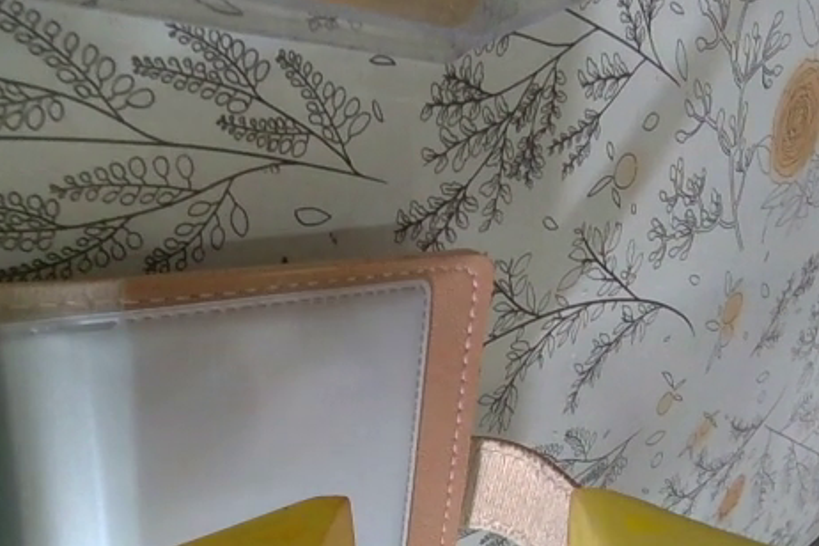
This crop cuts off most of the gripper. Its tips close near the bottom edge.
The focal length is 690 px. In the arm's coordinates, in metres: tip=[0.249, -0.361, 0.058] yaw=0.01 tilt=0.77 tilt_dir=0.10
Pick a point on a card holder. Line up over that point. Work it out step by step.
Card holder: pixel (121, 419)
Spot straight below the gripper: (344, 441)
Offset right in the picture ≈ -0.032 m
Offset up in the picture ≈ 0.018 m
Picture right, in the arm's axes = (cos(yaw), sin(yaw)) = (cos(0.01), sin(0.01)) = (1.000, 0.010)
Picture up, in the arm's axes = (-sin(yaw), cos(yaw)) = (-0.010, 1.000)
Move = offset right × picture right + offset up × picture up = -0.032 × (1.000, 0.010) + 0.018 × (-0.010, 1.000) = (-0.032, 0.018) m
New position = tip + move = (0.249, -0.361) + (-0.032, 0.018) = (0.217, -0.343) m
Distance to move = √((-0.032)² + 0.018²) = 0.037 m
Lined up before the move (within 0.02 m)? 0.037 ≥ 0.02, so no
